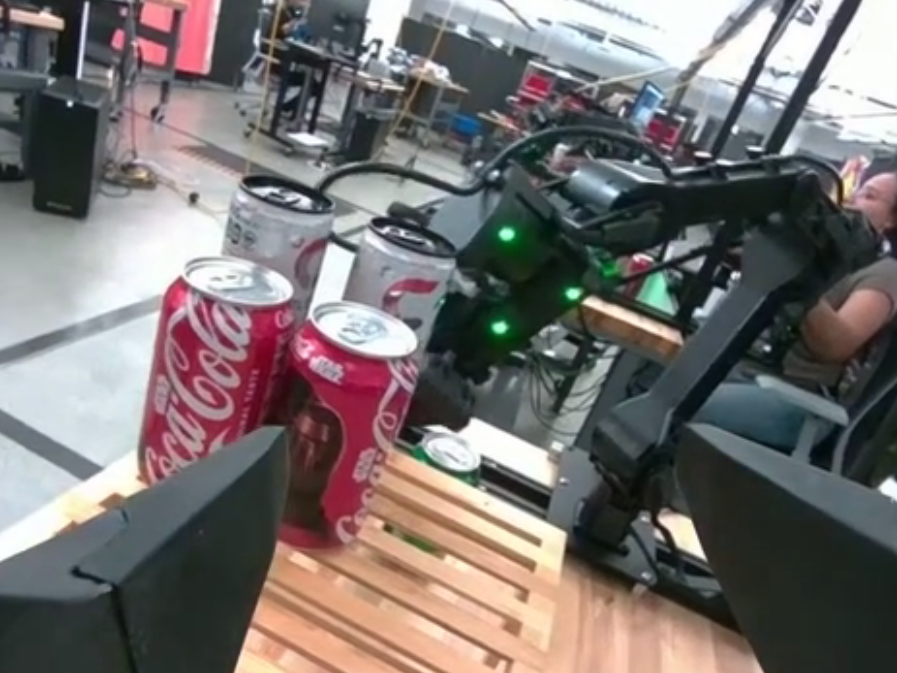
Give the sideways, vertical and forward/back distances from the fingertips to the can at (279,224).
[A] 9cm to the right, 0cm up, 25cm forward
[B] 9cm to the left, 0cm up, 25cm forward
B
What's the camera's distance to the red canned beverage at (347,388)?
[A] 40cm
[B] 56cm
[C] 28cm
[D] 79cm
C
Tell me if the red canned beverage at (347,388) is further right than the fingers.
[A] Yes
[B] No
B
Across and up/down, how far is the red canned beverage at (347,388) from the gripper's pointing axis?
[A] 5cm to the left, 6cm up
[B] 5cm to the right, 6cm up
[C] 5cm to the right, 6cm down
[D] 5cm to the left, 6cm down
D
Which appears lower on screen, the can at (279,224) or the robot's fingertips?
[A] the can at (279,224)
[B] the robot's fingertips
B
